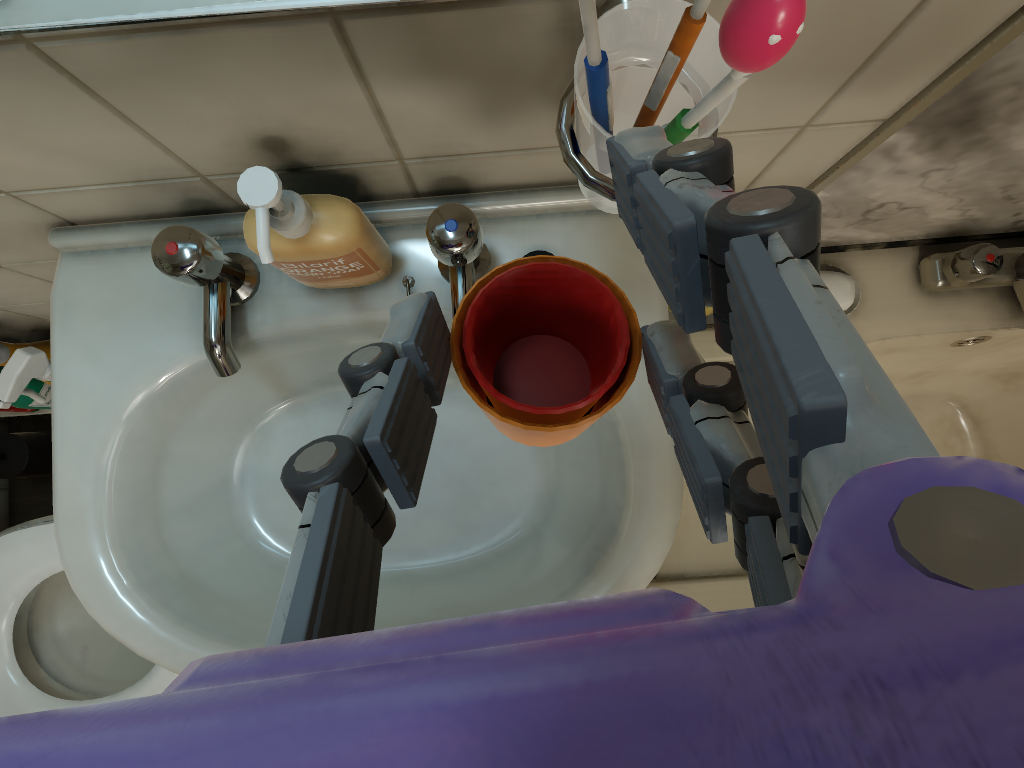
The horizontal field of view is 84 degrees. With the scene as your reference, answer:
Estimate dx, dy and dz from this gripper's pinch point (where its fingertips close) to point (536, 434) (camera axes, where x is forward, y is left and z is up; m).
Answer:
(0.018, -0.001, -0.028)

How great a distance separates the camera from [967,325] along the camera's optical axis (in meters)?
0.747

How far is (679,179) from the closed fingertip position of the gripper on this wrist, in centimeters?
5.8

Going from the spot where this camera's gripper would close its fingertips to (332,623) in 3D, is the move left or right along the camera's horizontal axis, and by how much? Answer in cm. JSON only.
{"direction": "left", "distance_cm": 3.3}

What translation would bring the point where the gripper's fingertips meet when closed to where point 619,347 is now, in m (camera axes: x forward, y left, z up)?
(0.018, -0.025, -0.003)

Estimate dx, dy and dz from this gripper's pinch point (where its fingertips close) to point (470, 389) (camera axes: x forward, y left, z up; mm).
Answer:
(13, 18, -15)

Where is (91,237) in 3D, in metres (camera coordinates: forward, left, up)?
(0.490, 0.364, 0.127)

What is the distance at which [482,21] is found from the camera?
0.287 metres

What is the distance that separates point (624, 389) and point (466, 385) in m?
0.044

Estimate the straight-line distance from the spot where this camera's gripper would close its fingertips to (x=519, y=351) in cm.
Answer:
5.6

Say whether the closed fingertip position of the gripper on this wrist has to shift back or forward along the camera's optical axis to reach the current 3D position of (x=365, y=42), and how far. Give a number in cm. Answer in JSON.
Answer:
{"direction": "forward", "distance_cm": 14.9}

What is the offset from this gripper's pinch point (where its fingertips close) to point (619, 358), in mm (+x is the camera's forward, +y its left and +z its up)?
(13, -24, -6)

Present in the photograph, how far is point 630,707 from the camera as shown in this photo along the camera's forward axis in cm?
2.8

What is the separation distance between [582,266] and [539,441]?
5.6 cm

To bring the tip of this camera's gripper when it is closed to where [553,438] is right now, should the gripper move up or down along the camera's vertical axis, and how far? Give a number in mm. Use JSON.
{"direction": "down", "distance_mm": 30}

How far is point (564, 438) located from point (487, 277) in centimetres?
5.6

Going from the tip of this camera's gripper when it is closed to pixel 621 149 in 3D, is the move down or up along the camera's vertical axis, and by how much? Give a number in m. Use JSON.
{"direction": "up", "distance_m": 0.038}

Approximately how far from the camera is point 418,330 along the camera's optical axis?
0.469ft

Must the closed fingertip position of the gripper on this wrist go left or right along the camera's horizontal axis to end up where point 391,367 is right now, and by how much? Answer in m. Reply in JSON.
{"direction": "left", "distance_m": 0.035}

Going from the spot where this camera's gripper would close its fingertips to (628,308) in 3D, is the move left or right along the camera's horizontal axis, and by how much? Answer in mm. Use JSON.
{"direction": "right", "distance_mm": 28}
